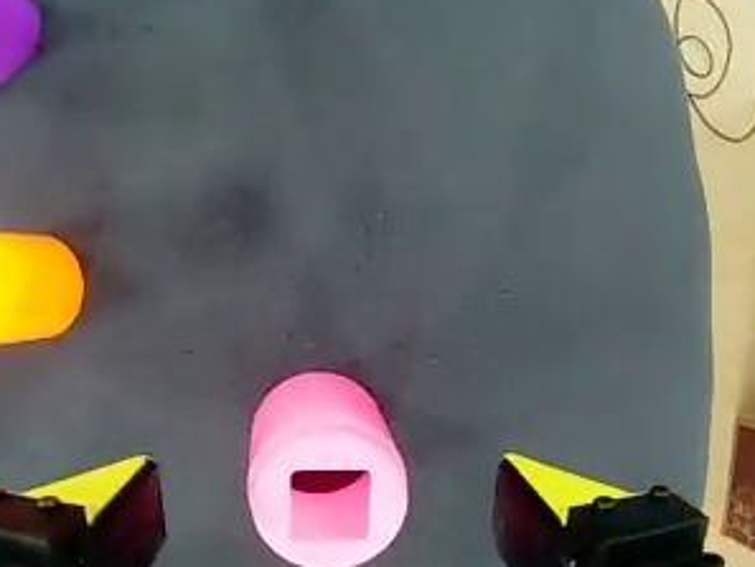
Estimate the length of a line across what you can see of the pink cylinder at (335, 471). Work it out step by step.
Physical size: about 3.2 cm
Edges: (247, 471), (405, 471)
Size in the image = 405 - 247 = 158 px
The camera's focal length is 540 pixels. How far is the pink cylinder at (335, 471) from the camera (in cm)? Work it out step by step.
Distance = focal length * physical size / size in the image = 540 * 3.2 / 158 = 10.9 cm
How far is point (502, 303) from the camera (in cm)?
16.4
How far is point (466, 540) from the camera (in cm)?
16.3
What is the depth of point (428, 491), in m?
0.162
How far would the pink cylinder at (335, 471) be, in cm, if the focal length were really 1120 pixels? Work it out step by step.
Distance = focal length * physical size / size in the image = 1120 * 3.2 / 158 = 22.7 cm
